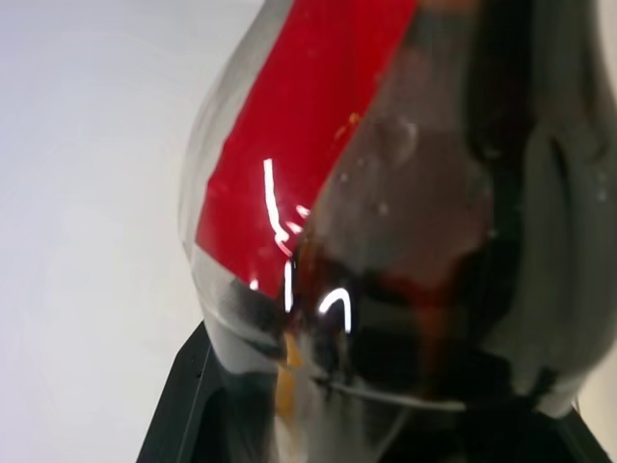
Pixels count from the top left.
(1) Would you say the point at [213, 398] lies more than 10 centimeters from where the camera is?
[A] Yes
[B] No
Solution: B
(2) what depth is the point at [206, 414] at
[A] 0.8 centimeters
[B] 6.1 centimeters
[C] 1.6 centimeters
[D] 3.1 centimeters
Solution: B
(3) depth of the point at [179, 444]
[A] 11.4 centimeters
[B] 5.7 centimeters
Solution: B
(4) Can you estimate how far the point at [213, 398] is from the point at [179, 444]? Report lengths in centimetres.
Solution: 0.9 centimeters.
